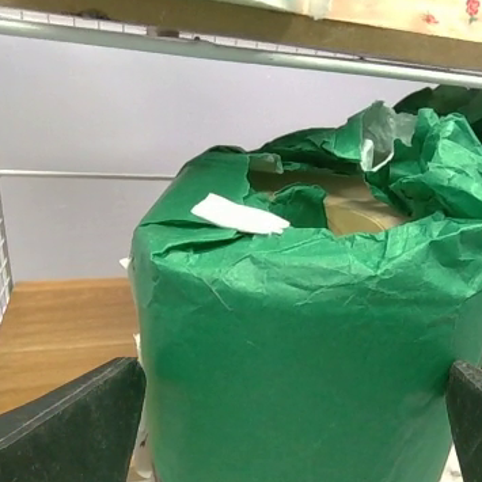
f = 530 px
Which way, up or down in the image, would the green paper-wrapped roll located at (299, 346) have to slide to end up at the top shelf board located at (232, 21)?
Up
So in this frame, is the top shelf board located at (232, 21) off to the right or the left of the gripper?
Left
